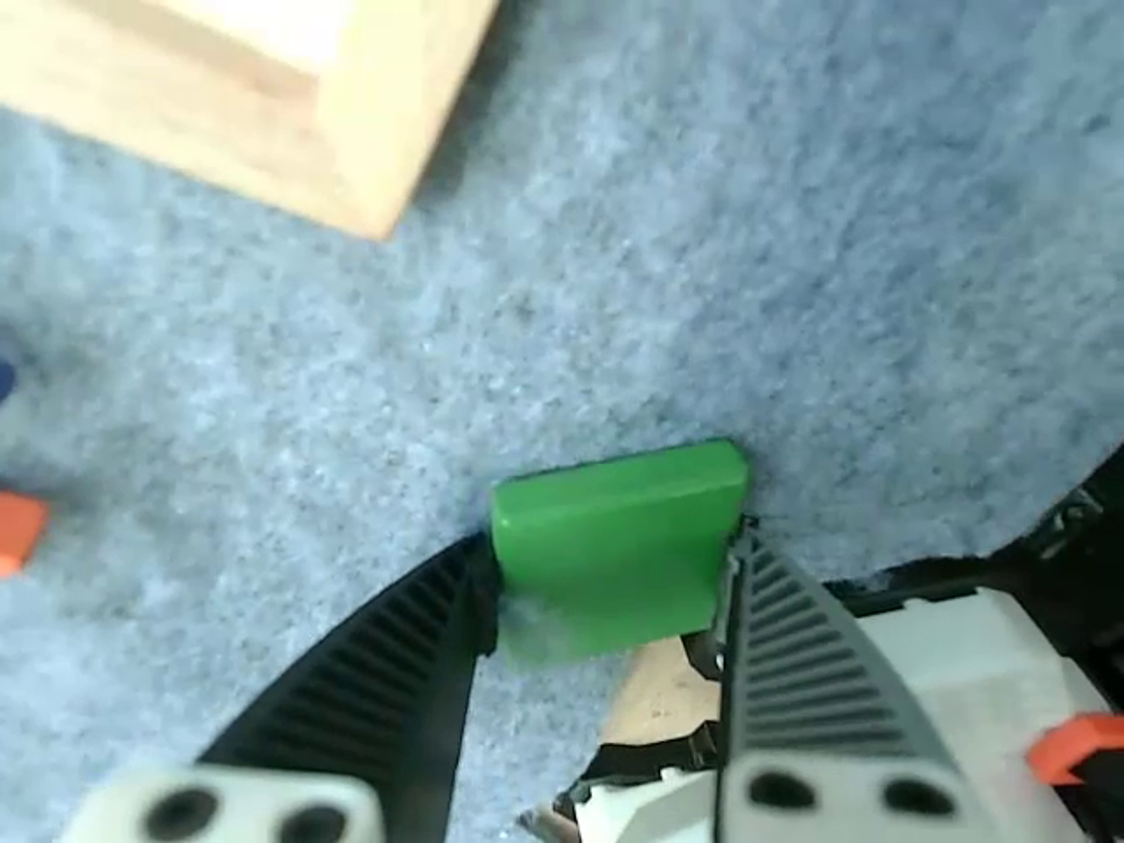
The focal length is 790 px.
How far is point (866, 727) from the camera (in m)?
0.08
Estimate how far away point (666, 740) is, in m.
0.16
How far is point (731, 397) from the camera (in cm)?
10.5
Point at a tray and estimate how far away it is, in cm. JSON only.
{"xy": [336, 106], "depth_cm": 6.7}
